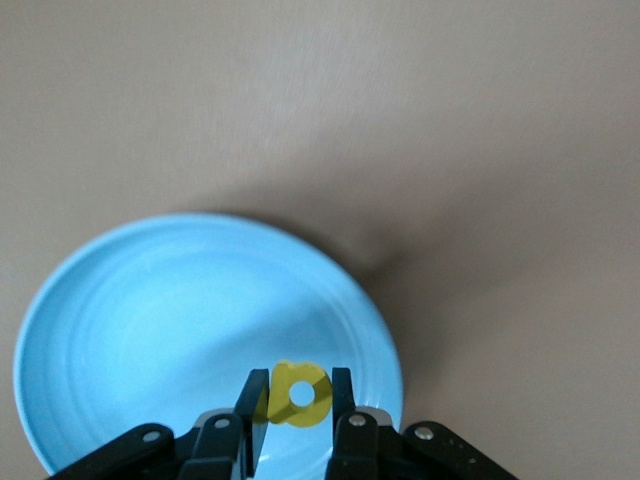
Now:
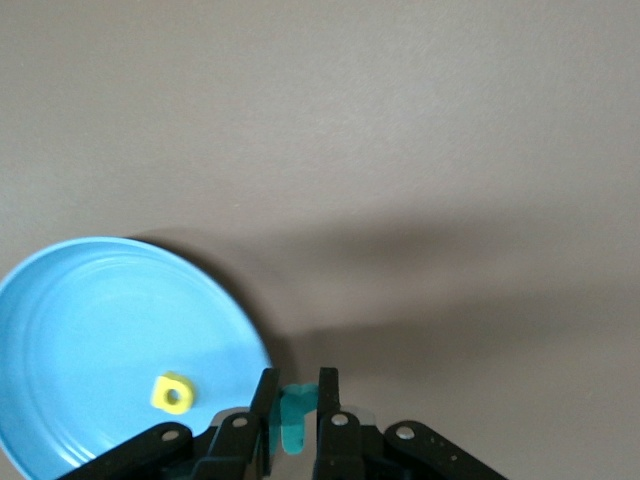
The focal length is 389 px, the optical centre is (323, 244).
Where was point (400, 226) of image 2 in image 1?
[461, 97]
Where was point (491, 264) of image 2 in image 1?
[573, 104]
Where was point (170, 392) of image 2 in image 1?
hidden
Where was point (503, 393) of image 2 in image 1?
[623, 244]
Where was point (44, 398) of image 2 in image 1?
hidden
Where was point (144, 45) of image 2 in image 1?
out of view
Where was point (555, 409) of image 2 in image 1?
out of view
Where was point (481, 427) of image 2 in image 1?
[609, 290]
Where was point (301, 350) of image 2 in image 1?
[392, 280]
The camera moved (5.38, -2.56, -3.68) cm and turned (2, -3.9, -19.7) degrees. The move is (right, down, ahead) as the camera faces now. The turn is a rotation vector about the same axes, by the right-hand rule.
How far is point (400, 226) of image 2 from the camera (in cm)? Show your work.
Same point in image 1: (461, 97)
Lens distortion: small
Without the rotation = (461, 97) rotated by (-2, 3.9, 19.7) degrees = (530, 168)
Shift in x = 530 - 400 = 130 px
Pixels from centre = 530 - 323 = 207 px
Depth = (focal length · move right - pixels from centre · move ahead) / shift = (389 · 5.38 - 207 · (-3.68)) / 130 = (2092.82 - (-761.76)) / 130 = 2854.58 / 130 = 22.0 cm
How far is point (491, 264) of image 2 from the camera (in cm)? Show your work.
Same point in image 1: (573, 104)
Lens distortion: small
Without the rotation = (573, 104) rotated by (-2, 3.9, 19.7) degrees = (642, 213)
Shift in x = 642 - 491 = 151 px
Pixels from centre = 642 - 323 = 319 px
Depth = (focal length · move right - pixels from centre · move ahead) / shift = (389 · 5.38 - 319 · (-3.68)) / 151 = (2092.82 - (-1173.92)) / 151 = 3266.74 / 151 = 21.6 cm
